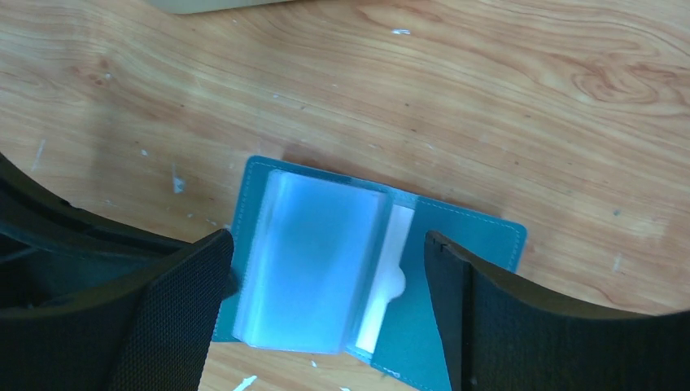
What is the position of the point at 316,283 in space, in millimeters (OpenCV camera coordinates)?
(-14, 47, 186)

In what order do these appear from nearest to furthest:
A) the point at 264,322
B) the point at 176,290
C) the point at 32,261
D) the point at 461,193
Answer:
1. the point at 176,290
2. the point at 32,261
3. the point at 264,322
4. the point at 461,193

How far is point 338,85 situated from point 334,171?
0.049 metres

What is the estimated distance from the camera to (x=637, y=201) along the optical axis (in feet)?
0.643

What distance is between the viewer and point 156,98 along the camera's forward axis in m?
0.211

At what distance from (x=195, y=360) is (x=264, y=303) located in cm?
6.8

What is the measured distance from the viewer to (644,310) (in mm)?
201

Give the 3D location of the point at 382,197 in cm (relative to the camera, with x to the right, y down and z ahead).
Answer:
(2.2, 0.2, 19.0)

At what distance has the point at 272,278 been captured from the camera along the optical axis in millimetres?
179

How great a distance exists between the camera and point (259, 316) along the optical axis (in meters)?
0.180

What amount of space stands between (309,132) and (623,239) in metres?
0.191

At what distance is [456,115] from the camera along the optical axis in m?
0.199

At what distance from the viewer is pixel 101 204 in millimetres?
220

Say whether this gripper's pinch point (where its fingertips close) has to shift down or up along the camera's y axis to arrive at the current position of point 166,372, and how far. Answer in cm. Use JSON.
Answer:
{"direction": "down", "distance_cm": 2.9}

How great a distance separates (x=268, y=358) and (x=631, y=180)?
239 mm

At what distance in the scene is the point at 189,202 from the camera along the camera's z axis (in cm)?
21.6

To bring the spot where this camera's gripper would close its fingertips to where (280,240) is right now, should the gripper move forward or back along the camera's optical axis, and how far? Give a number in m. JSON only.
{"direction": "forward", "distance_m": 0.028}

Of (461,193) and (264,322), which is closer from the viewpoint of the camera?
(264,322)

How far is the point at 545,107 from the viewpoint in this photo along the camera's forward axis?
195 millimetres

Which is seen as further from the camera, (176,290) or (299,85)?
(299,85)

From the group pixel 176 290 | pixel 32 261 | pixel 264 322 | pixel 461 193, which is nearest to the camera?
pixel 176 290

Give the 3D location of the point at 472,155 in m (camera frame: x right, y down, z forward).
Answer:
(0.075, -0.022, 0.200)

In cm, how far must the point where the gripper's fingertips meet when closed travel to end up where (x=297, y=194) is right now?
3.7

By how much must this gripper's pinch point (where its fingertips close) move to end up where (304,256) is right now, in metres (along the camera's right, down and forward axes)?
(-0.013, 0.013, 0.033)

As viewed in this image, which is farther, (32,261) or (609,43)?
(609,43)

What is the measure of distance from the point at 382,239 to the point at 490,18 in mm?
137

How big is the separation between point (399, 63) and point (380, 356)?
0.165 meters
